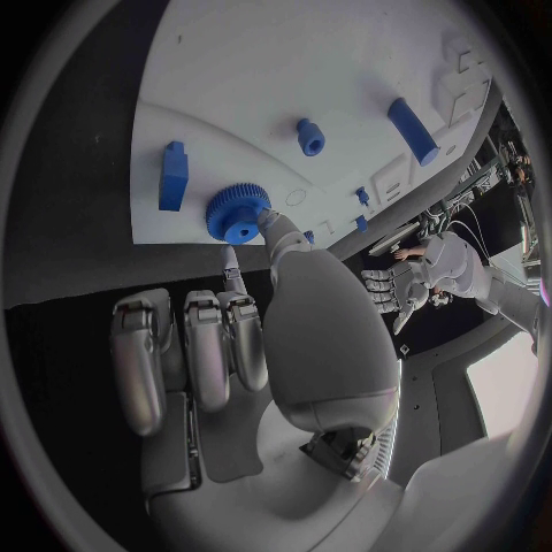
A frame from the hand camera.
Estimate the actual length of the blue block near x=173, y=183. (Unit: mm) Roughly is fine. Number only.
31
For this image, determine the depth of the blue block near x=173, y=183. (Unit: mm) Roughly is fine. Number only.
60
